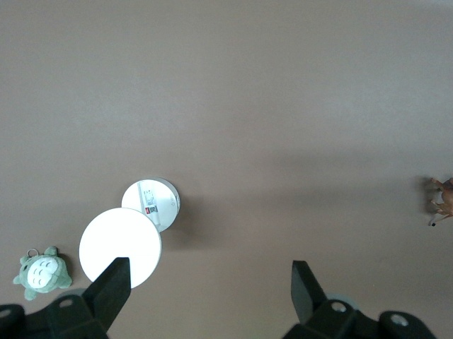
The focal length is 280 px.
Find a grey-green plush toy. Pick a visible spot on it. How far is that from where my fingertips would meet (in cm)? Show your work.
Where the fingertips would meet: pixel (211, 276), depth ≈ 16.4 cm
Grey-green plush toy: pixel (43, 273), depth ≈ 56.7 cm
Ahead = object depth − fingertip depth = 56.7 − 16.4 = 40.3 cm
Right of the fingertips ≈ -37.6 cm
Down from the fingertips ≈ 14.9 cm
Distance = √(ahead² + right² + down²) = √(40.3² + (-37.6)² + 14.9²) = 57.1 cm
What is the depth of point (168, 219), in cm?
58.4
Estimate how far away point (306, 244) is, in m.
0.63
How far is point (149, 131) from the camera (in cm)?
58.7
